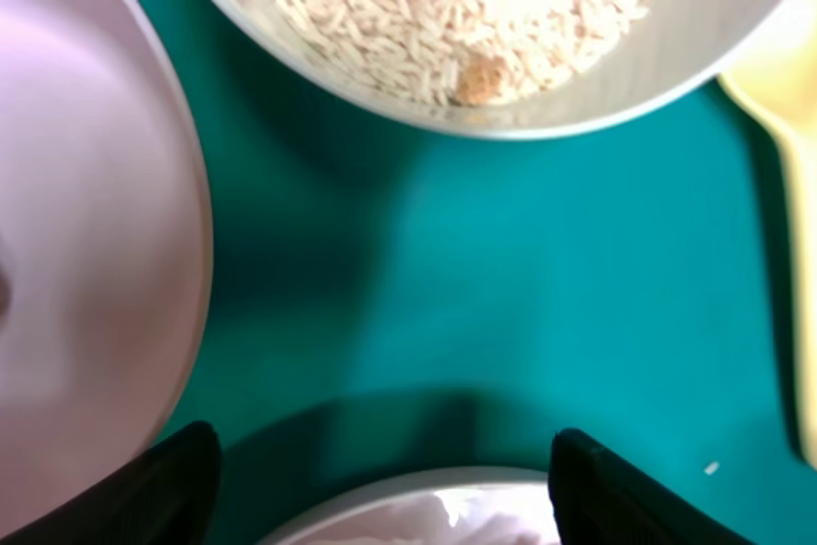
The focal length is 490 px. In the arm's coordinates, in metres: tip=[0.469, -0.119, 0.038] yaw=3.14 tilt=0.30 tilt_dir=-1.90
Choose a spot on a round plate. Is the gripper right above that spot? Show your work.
Round plate: at (41, 90)
Spot straight below the gripper: (369, 373)
Error right in the image ≈ -0.076 m
Error up in the image ≈ 0.072 m
Image right, in the arm's axes = (cos(yaw), sin(yaw)) = (cos(3.14), sin(3.14)) = (-1.000, 0.002)
Image up, in the arm's axes = (-sin(yaw), cos(yaw)) = (-0.002, -1.000)
Move = error right · image right + error up · image up = -0.076 · (-1.000, 0.002) + 0.072 · (-0.002, -1.000) = (0.076, -0.072) m
Goal = tip + move = (0.469, -0.119) + (0.076, -0.072) = (0.545, -0.191) m
Length of the move = √(0.076² + (-0.072)²) = 0.105 m
Lined up (within 0.02 m)? 0.105 ≥ 0.02, so no
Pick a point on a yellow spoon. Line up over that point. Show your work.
Yellow spoon: at (776, 82)
Spot straight below the gripper: (369, 373)
Error right in the image ≈ 0.100 m
Error up in the image ≈ 0.076 m
Image right, in the arm's axes = (cos(yaw), sin(yaw)) = (cos(3.14), sin(3.14)) = (-1.000, 0.002)
Image up, in the arm's axes = (-sin(yaw), cos(yaw)) = (-0.002, -1.000)
Move = error right · image right + error up · image up = 0.100 · (-1.000, 0.002) + 0.076 · (-0.002, -1.000) = (-0.100, -0.076) m
Goal = tip + move = (0.469, -0.119) + (-0.100, -0.076) = (0.369, -0.195) m
Length of the move = √((-0.100)² + (-0.076)²) = 0.126 m
Lined up before moving (within 0.02 m)? 0.126 ≥ 0.02, so no
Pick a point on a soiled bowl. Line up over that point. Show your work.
Soiled bowl: at (680, 46)
Spot straight below the gripper: (369, 373)
Error right in the image ≈ 0.055 m
Error up in the image ≈ 0.076 m
Image right, in the arm's axes = (cos(yaw), sin(yaw)) = (cos(3.14), sin(3.14)) = (-1.000, 0.002)
Image up, in the arm's axes = (-sin(yaw), cos(yaw)) = (-0.002, -1.000)
Move = error right · image right + error up · image up = 0.055 · (-1.000, 0.002) + 0.076 · (-0.002, -1.000) = (-0.055, -0.076) m
Goal = tip + move = (0.469, -0.119) + (-0.055, -0.076) = (0.414, -0.195) m
Length of the move = √((-0.055)² + (-0.076)²) = 0.094 m
Lined up before moving (within 0.02 m)? 0.094 ≥ 0.02, so no
